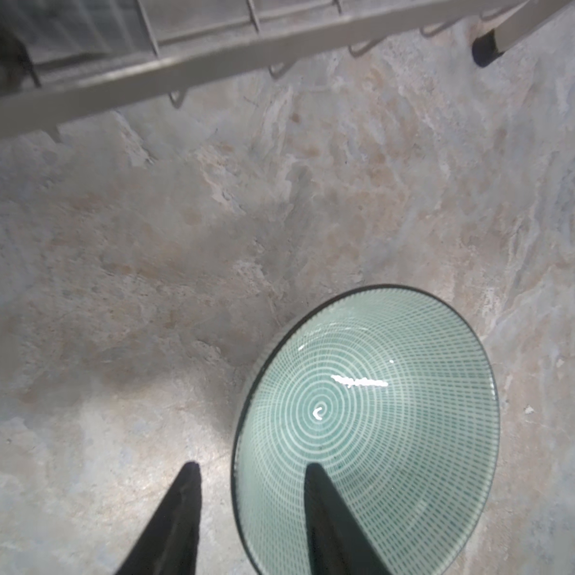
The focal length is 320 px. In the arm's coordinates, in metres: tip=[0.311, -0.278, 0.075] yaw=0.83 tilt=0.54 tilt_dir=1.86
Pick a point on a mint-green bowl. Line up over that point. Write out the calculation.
Mint-green bowl: at (370, 392)
Going straight down, the gripper lands at: (213, 405)
Error right in the image: about 0.075 m
Error up in the image: about 0.004 m
Image right, in the arm's axes = (cos(yaw), sin(yaw)) = (cos(0.83), sin(0.83)) = (0.675, 0.738)
Image up, in the arm's axes = (-sin(yaw), cos(yaw)) = (-0.738, 0.675)
Move = error right * image right + error up * image up = 0.075 * (0.675, 0.738) + 0.004 * (-0.738, 0.675) = (0.048, 0.058) m
New position = tip + move = (0.311, -0.278) + (0.048, 0.058) = (0.359, -0.220) m
Distance to move = sqrt(0.048^2 + 0.058^2) = 0.075 m
Lined up before the move (within 0.02 m)? 0.075 >= 0.02, so no
